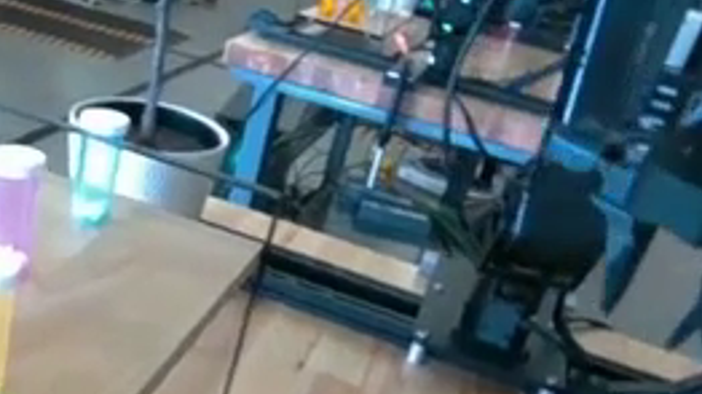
Point column 33, row 108 and point column 317, row 213 differ in depth, and the closer of them is point column 317, row 213.
The actual distance between point column 317, row 213 and point column 65, row 296 is close to 2262 mm.
Of point column 65, row 296 and point column 513, row 272, the one with the larger depth is point column 513, row 272.
Of point column 188, row 41 and point column 282, row 371, nearest the camera position is point column 282, row 371.
In camera coordinates, point column 561, row 234 has a depth of 720 mm.
